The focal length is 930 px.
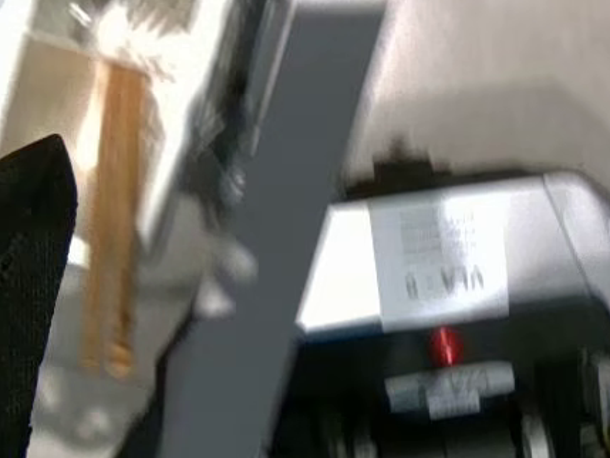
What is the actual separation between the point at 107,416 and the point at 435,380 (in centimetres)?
40.7

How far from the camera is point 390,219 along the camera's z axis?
0.725 metres

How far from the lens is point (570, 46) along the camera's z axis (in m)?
0.912

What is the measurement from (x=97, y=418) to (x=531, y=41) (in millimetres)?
593

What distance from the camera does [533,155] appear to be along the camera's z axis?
947 mm

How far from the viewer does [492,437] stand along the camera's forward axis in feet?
2.379

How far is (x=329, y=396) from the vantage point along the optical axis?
736 mm

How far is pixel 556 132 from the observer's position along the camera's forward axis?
36.95 inches

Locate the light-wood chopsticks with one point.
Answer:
(114,224)

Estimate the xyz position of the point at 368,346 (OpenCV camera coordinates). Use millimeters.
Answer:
(52, 93, 731)

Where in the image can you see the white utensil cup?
(88,53)

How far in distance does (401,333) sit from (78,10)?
0.415m

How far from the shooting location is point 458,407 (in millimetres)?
725

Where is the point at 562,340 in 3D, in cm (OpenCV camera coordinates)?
(20.3, 8.8, 71.5)

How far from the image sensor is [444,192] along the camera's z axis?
0.724 metres
